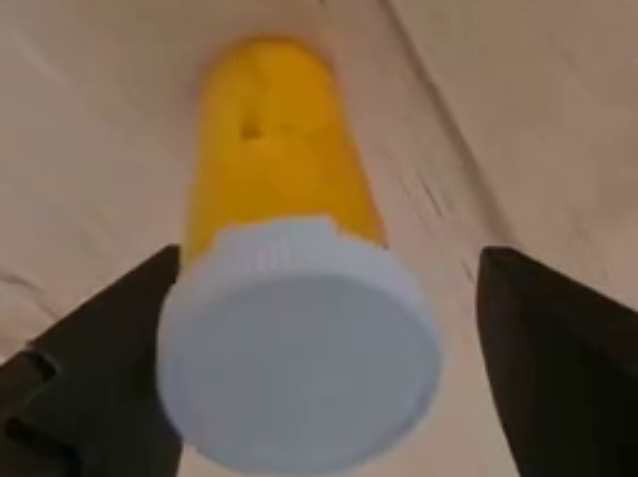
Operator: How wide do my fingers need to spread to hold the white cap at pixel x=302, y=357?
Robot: About 2.5 centimetres across.
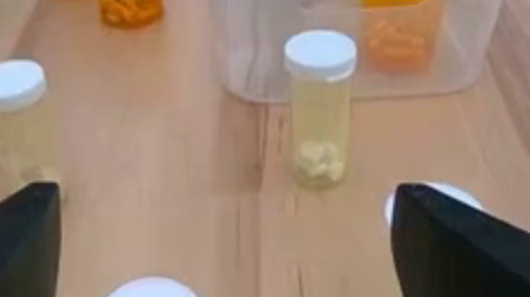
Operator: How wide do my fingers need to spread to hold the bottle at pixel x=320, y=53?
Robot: About 2.1 centimetres across.
